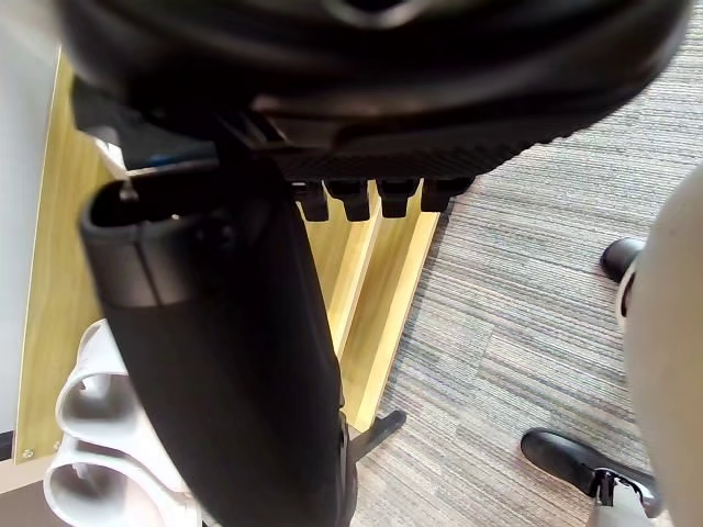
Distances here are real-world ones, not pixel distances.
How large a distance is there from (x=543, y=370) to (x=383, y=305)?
0.920ft

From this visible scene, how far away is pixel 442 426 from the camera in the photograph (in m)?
0.62

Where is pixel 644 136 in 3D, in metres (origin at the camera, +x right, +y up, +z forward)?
(0.419, 0.190, 0.482)

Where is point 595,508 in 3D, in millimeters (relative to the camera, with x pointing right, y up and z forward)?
(322, -330, 442)

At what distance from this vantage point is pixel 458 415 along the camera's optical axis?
2.002 feet

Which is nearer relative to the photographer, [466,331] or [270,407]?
[270,407]

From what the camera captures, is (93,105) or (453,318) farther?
(453,318)

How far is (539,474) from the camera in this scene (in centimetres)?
54.2

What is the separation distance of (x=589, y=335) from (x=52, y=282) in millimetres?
681

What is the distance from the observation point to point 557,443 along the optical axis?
515 millimetres

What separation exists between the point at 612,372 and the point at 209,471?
2.002 feet

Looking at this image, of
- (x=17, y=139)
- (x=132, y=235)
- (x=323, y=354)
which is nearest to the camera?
(x=132, y=235)

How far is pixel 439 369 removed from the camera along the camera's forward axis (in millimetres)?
630

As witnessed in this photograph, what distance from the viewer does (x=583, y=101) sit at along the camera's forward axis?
0.152ft

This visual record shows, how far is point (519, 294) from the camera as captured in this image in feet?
1.85

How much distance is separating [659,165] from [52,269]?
29.60 inches

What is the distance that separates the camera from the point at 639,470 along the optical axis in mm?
472

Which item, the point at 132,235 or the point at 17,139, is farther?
the point at 17,139

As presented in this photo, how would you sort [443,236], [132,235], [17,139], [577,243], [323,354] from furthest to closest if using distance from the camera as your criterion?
[443,236] > [577,243] > [17,139] > [323,354] > [132,235]

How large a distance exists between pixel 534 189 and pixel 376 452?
597mm

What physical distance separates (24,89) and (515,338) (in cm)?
68.8

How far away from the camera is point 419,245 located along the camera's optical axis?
59.4 cm

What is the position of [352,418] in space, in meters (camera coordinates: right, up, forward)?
(-0.012, -0.289, 0.628)
